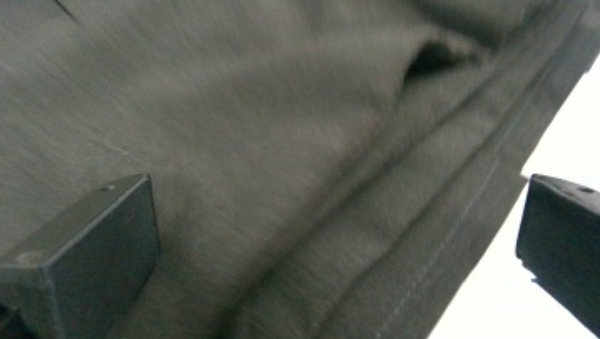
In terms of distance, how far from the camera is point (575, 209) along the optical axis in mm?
76

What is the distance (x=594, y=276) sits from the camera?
0.07m

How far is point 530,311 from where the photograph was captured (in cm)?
12.5

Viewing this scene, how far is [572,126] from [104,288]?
172mm

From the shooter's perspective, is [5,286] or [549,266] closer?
[5,286]

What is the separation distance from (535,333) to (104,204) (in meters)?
0.14

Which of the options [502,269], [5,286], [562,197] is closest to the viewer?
[5,286]

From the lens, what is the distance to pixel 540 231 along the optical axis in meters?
0.09

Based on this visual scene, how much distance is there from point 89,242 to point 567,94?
0.574 ft

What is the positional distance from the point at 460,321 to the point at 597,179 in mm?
80

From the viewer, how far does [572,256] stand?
0.08 metres

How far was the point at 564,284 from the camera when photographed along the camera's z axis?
81 millimetres

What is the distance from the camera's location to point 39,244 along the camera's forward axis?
60 mm

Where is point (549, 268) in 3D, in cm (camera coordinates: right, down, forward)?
(5.8, 2.3, 8.4)

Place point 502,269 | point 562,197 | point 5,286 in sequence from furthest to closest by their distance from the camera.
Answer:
point 502,269, point 562,197, point 5,286

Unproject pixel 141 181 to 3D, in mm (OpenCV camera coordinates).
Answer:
(-36, 3, 83)

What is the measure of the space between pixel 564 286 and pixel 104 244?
0.10 metres

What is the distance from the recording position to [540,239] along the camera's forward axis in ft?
0.28

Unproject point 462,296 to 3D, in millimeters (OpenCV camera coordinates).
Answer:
(51, 40, 115)

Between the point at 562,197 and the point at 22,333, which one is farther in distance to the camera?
the point at 562,197

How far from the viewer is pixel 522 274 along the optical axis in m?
0.12
